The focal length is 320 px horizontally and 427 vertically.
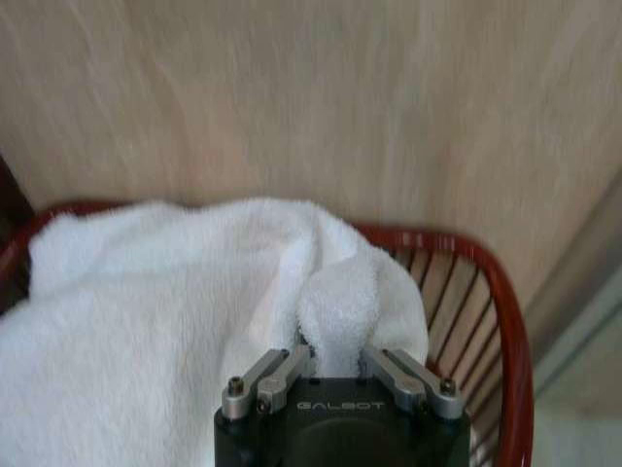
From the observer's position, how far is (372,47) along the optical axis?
0.656ft

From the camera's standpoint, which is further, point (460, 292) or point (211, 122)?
point (460, 292)

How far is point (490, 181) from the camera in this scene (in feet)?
0.824

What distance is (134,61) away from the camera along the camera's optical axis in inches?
8.34

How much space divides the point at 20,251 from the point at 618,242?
1.567 feet

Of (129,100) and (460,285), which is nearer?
(129,100)

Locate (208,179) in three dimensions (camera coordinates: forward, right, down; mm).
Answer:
(263, -90, -38)

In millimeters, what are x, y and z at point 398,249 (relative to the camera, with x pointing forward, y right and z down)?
(270, 74, 6)

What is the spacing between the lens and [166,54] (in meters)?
0.208

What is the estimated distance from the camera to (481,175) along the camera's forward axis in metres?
0.248

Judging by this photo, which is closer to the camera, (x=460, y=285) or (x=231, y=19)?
(x=231, y=19)

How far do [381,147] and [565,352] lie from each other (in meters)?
0.246

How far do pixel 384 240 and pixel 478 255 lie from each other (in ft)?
0.263

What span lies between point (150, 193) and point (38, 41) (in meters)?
0.104

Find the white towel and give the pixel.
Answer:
(174,292)

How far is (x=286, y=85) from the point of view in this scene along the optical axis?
0.216 metres

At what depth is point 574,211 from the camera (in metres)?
0.259

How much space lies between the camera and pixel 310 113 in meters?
0.226
